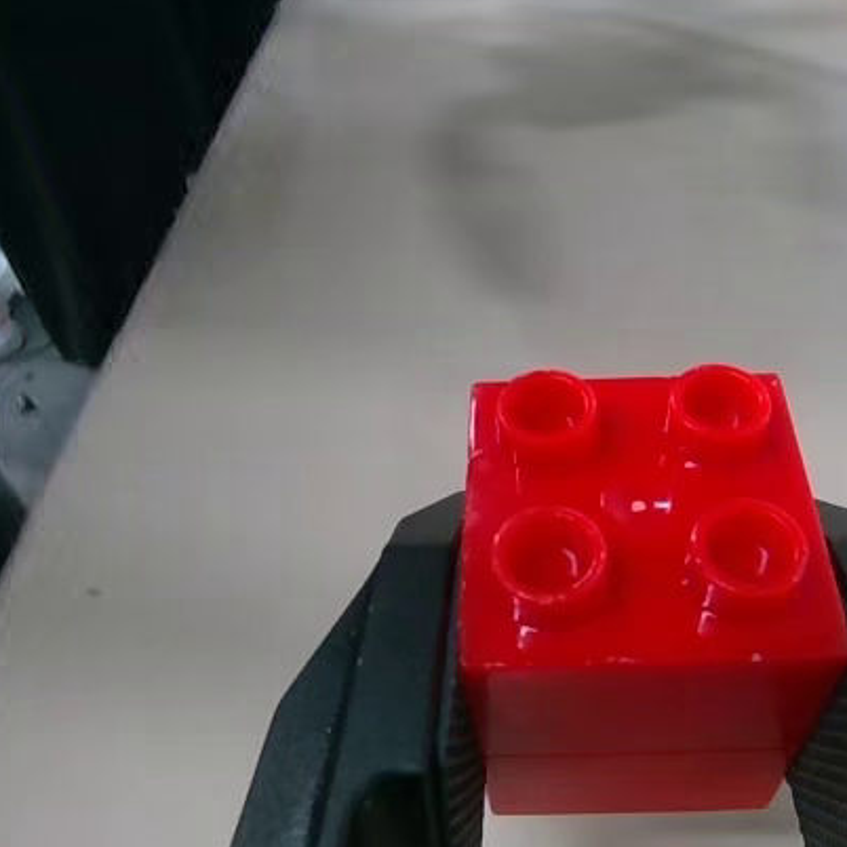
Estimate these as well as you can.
- What would you say the width of the block near column 649, row 603 is? Roughly is fine. Answer in a sentence.
- The block near column 649, row 603 measures 3 cm across.
